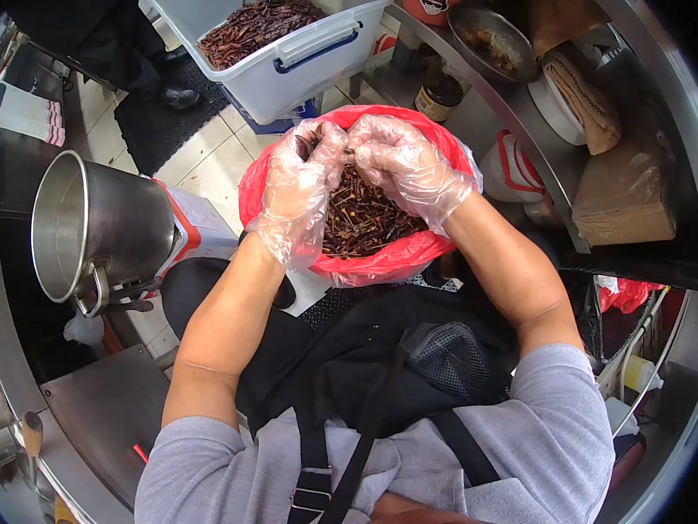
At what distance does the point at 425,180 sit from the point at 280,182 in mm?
146

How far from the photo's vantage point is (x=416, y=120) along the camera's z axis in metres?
0.315

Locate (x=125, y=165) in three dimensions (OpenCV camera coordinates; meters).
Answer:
(-0.962, -0.432, 0.808)

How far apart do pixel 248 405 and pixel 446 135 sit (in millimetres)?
489

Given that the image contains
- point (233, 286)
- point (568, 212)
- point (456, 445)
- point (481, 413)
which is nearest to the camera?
point (456, 445)

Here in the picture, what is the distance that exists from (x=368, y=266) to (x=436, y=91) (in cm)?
47.8

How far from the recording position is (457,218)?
11.37 inches

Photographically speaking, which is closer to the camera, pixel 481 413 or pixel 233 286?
pixel 481 413

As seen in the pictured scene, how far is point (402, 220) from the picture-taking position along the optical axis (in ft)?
1.270

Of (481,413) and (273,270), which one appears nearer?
(481,413)

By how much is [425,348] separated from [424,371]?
0.052 m

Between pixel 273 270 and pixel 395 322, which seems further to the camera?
pixel 395 322

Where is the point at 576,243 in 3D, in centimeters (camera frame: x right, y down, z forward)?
(42.5, -3.5, 36.2)

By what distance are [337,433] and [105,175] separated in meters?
0.512

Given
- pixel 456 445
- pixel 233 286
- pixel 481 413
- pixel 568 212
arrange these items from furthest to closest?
pixel 568 212
pixel 233 286
pixel 481 413
pixel 456 445

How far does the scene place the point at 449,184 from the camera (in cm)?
26.7

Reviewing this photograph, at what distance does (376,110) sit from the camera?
12.32 inches

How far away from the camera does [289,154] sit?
25.0 centimetres

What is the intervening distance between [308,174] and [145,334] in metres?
1.061

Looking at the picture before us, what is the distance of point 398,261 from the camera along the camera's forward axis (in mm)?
364

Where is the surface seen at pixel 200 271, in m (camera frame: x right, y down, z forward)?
(-0.228, 0.015, 0.369)

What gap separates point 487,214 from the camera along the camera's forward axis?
0.276m

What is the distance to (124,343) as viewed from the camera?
79.9 centimetres
